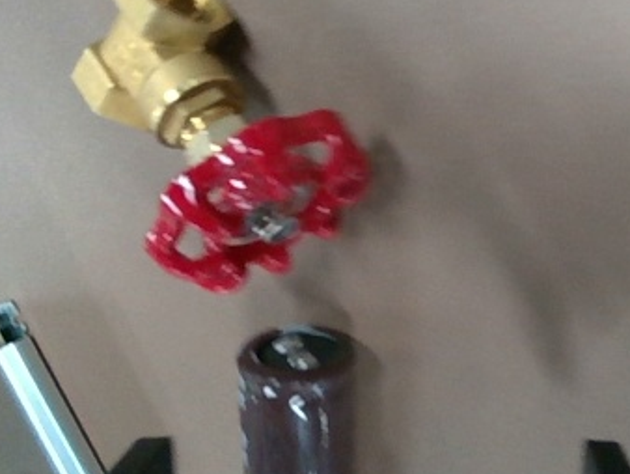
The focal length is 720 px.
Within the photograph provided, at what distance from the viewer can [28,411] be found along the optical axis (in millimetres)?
259

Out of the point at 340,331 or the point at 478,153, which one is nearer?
the point at 478,153

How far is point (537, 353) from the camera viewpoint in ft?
0.566

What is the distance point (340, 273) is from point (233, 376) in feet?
0.177

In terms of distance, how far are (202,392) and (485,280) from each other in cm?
10.3

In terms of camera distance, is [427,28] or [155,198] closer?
[427,28]

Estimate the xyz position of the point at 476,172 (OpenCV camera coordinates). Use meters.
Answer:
(0.038, -0.015, 0.165)

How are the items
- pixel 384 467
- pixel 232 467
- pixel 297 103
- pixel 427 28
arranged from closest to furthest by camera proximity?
1. pixel 427 28
2. pixel 297 103
3. pixel 384 467
4. pixel 232 467

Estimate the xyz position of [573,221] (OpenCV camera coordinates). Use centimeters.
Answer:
(5.8, -0.4, 15.8)

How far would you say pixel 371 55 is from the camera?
0.169m

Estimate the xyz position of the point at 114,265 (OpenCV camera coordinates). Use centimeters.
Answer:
(-6.0, 0.9, 23.3)

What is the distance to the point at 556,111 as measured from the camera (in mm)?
151

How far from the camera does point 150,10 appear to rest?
166 millimetres

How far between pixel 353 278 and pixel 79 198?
0.303 ft

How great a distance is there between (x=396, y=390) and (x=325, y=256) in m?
0.041

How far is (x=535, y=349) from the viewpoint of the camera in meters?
0.172

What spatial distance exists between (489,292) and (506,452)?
0.149 ft

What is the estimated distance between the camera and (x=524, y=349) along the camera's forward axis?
174 mm

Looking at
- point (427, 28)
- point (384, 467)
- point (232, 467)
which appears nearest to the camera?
point (427, 28)

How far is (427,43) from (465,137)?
2.3 cm

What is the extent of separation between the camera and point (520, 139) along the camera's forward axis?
157mm

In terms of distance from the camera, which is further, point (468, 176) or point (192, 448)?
point (192, 448)

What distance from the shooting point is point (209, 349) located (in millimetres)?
225
